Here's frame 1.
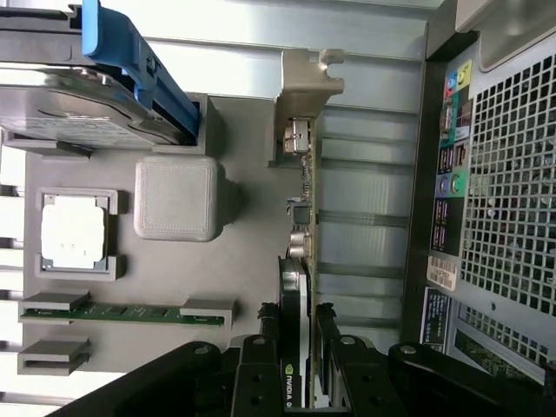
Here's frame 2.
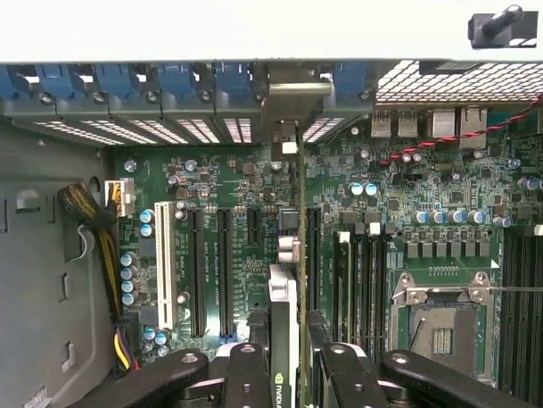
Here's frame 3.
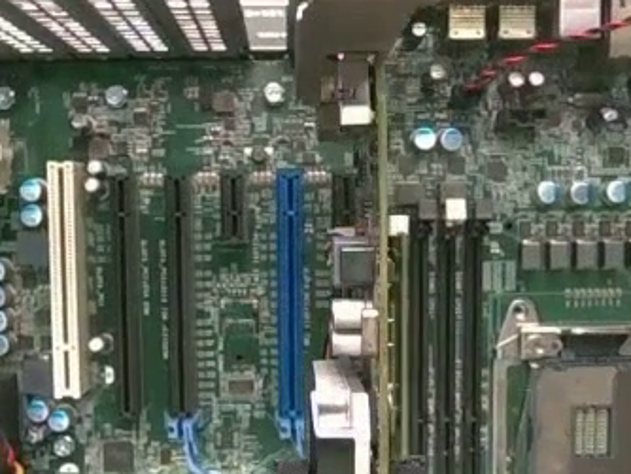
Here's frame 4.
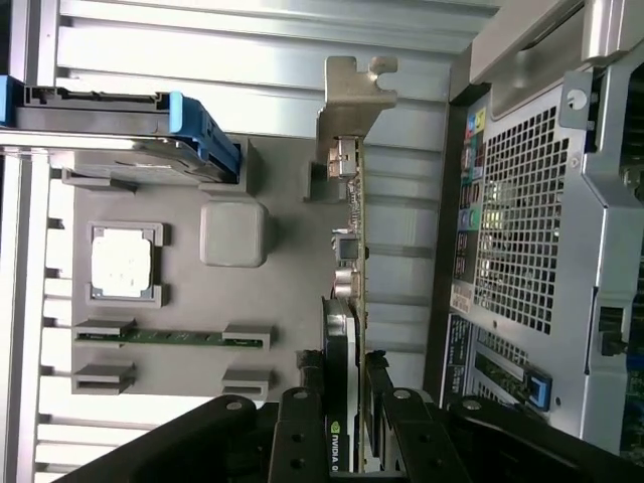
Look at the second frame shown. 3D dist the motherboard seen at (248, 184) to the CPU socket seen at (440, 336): 17.8 cm
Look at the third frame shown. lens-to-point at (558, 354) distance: 28.3 cm
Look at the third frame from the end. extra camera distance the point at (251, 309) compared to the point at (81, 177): 4.1 cm
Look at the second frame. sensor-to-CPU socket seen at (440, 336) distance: 25.5 cm
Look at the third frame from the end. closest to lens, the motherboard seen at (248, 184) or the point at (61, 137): the point at (61, 137)
